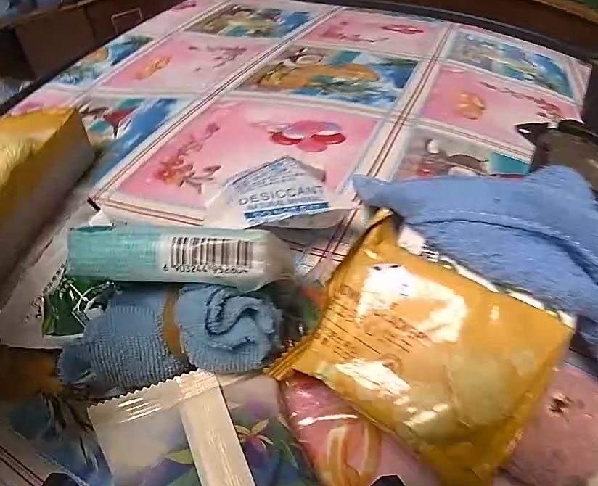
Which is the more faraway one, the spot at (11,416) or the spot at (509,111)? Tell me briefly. Looks like the spot at (509,111).
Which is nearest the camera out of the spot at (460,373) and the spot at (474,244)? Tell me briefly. Going with the spot at (460,373).
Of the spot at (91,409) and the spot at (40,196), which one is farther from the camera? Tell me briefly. The spot at (40,196), I'd say.
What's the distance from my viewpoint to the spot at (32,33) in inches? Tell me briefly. Around 55.0 inches.
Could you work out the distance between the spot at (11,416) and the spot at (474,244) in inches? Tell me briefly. Roughly 7.7 inches in a straight line.
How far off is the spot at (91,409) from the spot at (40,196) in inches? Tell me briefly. It comes to 6.4 inches.
